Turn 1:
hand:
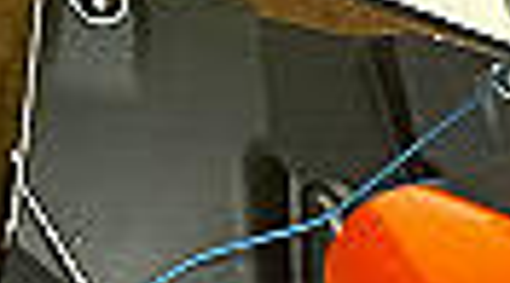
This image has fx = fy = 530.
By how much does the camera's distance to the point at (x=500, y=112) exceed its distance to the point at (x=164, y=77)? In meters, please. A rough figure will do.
0.19 m.

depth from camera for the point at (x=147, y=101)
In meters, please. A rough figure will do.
0.49 m.

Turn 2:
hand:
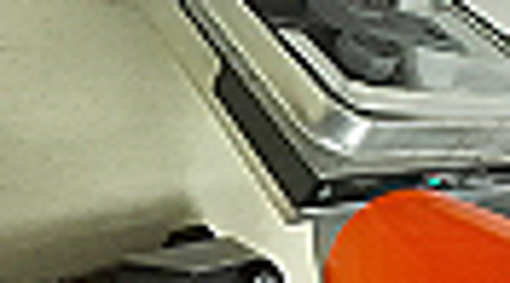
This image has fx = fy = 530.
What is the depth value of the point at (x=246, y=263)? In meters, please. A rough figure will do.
0.76 m.

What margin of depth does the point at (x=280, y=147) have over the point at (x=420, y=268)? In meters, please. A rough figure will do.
0.26 m.

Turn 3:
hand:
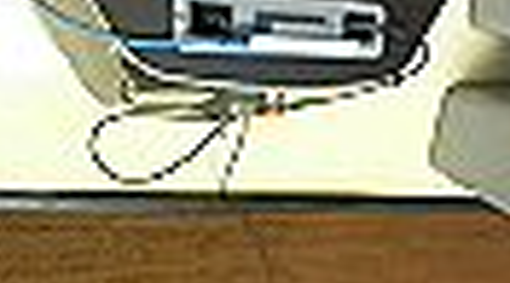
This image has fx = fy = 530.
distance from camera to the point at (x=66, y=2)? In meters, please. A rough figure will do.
0.45 m.

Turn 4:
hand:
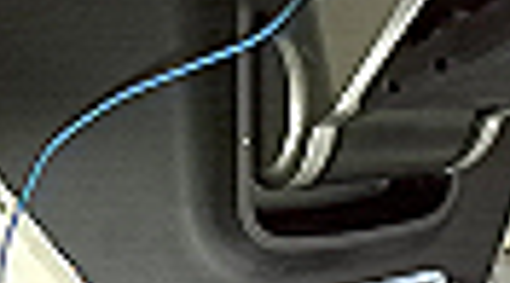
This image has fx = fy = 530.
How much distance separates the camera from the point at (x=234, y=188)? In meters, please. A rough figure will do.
0.36 m.

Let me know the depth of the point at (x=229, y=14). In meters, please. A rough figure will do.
0.36 m.

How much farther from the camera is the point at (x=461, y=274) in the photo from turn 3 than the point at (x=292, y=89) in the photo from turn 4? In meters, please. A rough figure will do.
0.99 m.

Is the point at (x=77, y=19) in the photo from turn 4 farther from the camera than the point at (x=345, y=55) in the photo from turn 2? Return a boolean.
False

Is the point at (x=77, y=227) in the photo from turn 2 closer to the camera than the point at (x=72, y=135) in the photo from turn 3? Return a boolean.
False

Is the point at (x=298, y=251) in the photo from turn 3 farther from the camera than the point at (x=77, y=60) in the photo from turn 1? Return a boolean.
True

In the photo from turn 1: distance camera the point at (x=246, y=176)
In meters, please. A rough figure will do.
0.49 m.

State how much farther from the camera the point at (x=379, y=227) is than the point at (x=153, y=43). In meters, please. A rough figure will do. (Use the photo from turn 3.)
0.73 m.

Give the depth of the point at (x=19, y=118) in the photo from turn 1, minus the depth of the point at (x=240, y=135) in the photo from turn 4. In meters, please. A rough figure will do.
0.10 m.

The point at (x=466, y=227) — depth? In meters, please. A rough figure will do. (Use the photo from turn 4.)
0.50 m.

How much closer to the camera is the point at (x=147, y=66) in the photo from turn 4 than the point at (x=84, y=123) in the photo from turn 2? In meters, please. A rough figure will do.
0.56 m.

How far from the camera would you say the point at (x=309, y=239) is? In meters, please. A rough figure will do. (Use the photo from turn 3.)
1.04 m.

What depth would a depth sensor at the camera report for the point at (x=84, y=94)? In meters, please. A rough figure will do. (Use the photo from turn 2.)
0.92 m.

